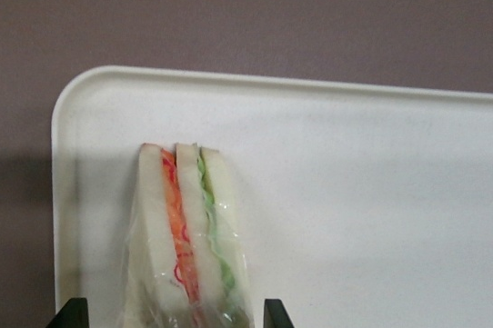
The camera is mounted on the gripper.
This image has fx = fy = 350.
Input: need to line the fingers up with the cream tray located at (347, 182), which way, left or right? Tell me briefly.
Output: Right, as far as I can tell.
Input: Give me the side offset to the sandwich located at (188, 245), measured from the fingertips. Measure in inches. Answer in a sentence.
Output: It's 0.2 inches right.
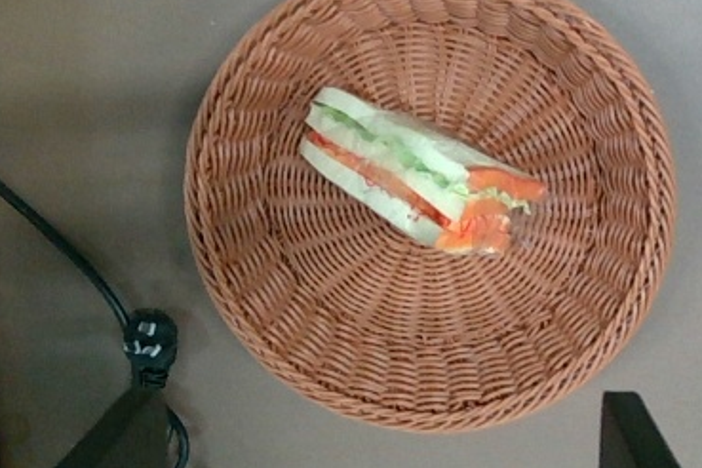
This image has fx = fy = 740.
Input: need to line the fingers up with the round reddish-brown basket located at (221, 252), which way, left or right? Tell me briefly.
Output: Left, as far as I can tell.
